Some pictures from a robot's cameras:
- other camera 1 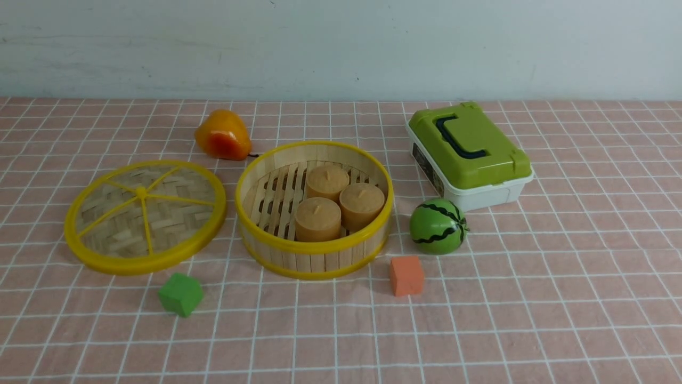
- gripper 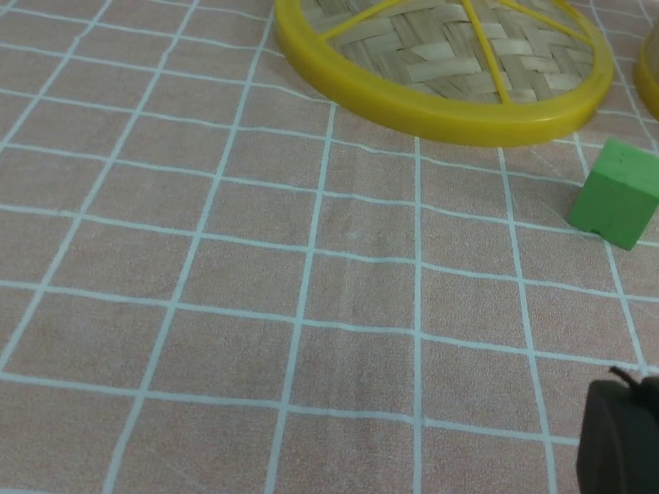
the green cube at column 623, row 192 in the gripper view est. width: 3.5 cm
